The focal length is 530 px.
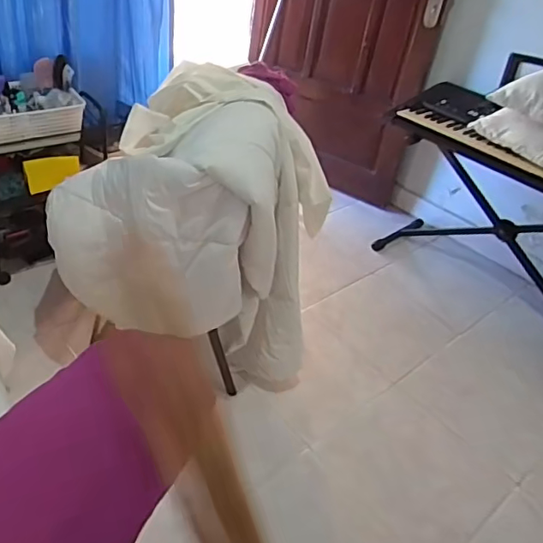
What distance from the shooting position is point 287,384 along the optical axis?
164.4 centimetres

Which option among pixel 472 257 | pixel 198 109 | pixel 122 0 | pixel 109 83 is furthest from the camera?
pixel 472 257

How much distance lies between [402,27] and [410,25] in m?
0.037

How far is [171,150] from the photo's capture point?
47.73 inches

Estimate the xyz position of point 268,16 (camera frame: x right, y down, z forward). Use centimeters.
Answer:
(-1.2, -122.6, 244.9)

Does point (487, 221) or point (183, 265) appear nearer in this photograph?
point (183, 265)

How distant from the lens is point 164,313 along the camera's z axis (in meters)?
1.313

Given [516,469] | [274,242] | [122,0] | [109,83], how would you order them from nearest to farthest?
[274,242] → [516,469] → [122,0] → [109,83]

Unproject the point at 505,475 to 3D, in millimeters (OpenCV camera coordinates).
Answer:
(617, 538, 1637)

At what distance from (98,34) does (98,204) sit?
3.213ft

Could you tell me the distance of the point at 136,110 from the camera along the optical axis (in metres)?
1.225

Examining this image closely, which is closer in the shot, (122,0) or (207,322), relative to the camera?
(207,322)

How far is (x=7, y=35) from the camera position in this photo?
5.327 ft

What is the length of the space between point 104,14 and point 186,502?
183.1 cm

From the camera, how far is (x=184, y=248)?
1.226 m

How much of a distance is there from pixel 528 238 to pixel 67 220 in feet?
6.104

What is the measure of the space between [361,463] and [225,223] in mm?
781

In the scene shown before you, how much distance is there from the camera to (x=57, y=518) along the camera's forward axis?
2.019 ft

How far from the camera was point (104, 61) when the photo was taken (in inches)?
77.32

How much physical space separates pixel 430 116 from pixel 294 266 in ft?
3.454

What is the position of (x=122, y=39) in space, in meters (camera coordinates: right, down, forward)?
(-0.588, -0.915, 1.949)

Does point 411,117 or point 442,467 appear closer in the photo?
point 442,467

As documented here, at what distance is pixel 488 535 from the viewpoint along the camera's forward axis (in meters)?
1.498
